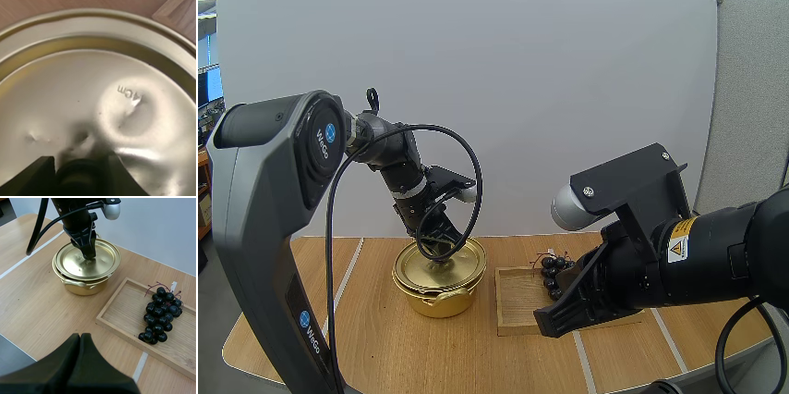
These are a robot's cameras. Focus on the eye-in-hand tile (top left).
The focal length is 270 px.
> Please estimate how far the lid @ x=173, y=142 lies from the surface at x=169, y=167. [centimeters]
1.2 centimeters
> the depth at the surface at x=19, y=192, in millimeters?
89 millimeters
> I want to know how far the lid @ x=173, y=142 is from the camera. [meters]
0.133 meters
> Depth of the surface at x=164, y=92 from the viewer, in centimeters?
13.3 centimeters
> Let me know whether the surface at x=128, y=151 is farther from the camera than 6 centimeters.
yep
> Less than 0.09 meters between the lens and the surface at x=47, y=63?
nope
